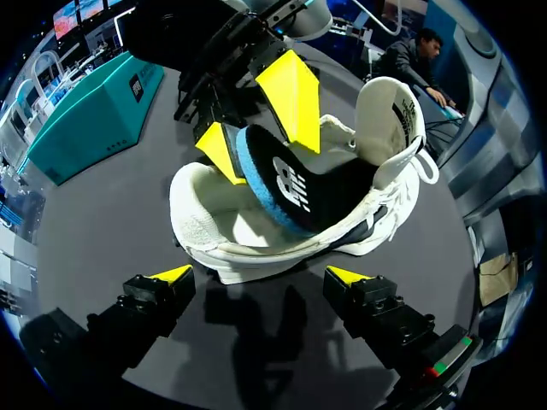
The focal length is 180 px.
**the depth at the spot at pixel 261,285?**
Approximately 17.2 cm.

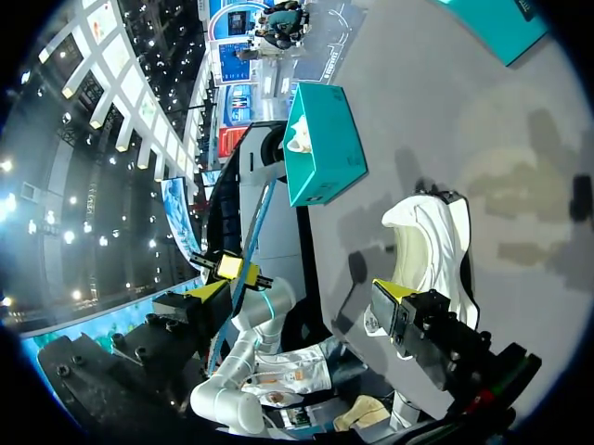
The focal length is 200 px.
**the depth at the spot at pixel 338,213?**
Approximately 68.7 cm.

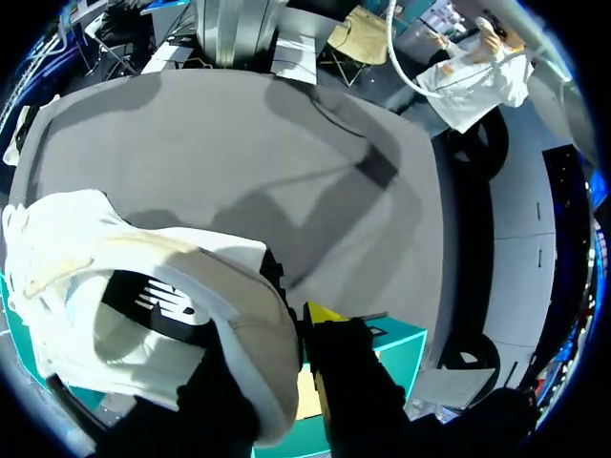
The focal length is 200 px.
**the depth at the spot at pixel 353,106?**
Approximately 49.3 cm.

